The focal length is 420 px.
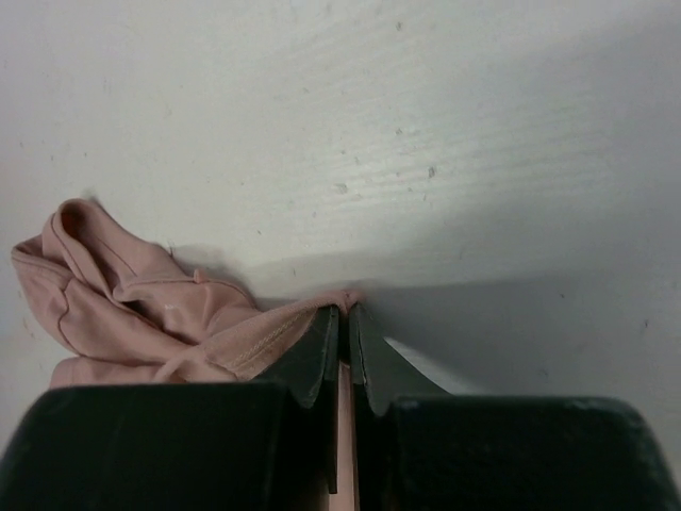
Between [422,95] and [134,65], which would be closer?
[422,95]

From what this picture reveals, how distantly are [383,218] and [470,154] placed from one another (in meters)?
0.04

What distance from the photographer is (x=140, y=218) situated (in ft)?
0.72

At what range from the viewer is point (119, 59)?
0.19 meters

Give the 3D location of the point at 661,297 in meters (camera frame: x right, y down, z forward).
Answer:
(0.077, 0.009, 0.102)

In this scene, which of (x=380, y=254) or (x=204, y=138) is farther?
(x=204, y=138)

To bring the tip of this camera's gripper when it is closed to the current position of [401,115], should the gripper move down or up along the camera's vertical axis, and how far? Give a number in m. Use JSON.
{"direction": "up", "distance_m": 0.062}

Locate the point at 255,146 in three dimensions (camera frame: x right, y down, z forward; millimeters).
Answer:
(-36, -45, 162)

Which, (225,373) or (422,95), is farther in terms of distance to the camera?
(225,373)

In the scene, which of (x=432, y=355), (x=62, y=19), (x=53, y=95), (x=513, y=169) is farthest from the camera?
(x=53, y=95)

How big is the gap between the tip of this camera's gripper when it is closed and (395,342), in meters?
0.02

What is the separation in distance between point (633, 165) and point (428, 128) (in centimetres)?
5.3

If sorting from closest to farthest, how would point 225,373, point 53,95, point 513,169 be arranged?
point 513,169
point 225,373
point 53,95

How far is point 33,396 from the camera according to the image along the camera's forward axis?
406 millimetres

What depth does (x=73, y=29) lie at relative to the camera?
20.7 centimetres

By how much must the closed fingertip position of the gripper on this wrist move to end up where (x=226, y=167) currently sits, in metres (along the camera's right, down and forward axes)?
(-0.050, -0.057, 0.024)

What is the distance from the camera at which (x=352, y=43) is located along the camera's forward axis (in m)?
0.13

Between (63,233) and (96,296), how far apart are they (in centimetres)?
3.8

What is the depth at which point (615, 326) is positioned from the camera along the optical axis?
10.9 centimetres

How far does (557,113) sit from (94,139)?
22.6 centimetres

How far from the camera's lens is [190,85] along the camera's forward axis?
0.17 m

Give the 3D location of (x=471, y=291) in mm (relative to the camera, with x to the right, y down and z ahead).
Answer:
(38, 9, 129)

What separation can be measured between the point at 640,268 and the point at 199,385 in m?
0.11

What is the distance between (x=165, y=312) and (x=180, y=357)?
30 mm

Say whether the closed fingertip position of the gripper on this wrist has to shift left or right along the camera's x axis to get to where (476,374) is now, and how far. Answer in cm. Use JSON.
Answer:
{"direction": "right", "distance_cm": 4.3}

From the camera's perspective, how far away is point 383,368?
8.7cm

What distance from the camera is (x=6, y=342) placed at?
0.41 meters
